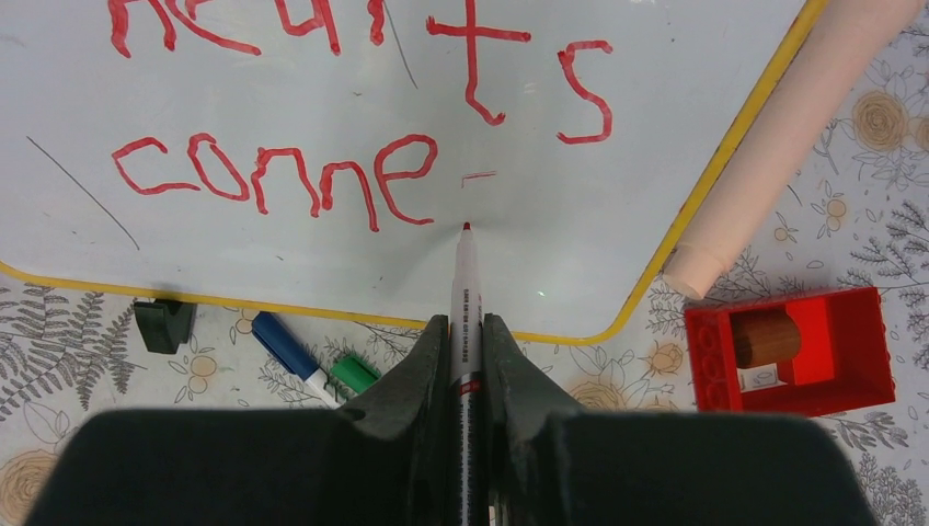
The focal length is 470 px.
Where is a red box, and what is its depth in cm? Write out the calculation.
Pixel: (837, 373)
Endpoints: (693, 369), (885, 345)
Size in pixels = √((885 - 693)² + (369 - 345)²) = 193 px
True size ≈ 10.1 cm
Distance from the camera = focal length × true size / size in pixels = 470 × 10.1 / 193 = 24.6 cm
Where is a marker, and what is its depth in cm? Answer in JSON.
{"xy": [268, 331], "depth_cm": 24.4}
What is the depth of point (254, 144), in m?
0.170
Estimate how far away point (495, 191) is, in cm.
18.3
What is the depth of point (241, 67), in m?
0.151
